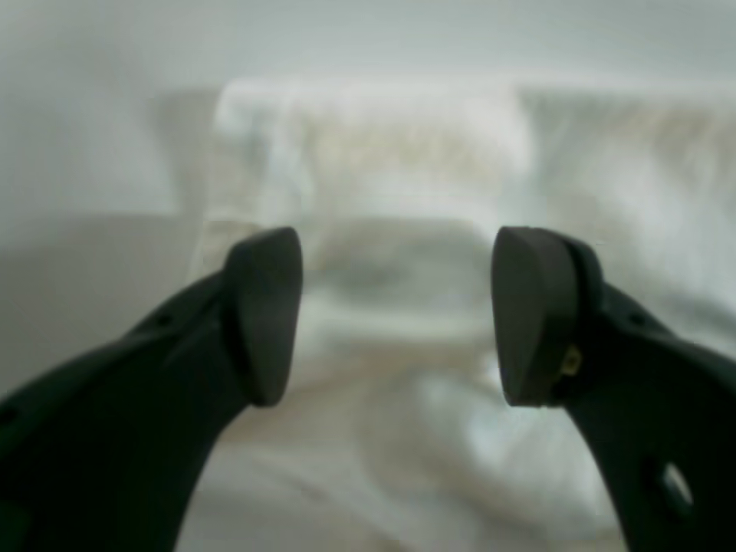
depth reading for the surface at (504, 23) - 11.8cm
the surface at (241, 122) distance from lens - 13.8cm
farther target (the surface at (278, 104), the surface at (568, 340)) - the surface at (278, 104)
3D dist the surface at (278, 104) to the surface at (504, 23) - 7.2cm
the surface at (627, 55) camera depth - 11.3cm
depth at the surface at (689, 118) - 11.2cm
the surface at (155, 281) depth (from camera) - 15.8cm
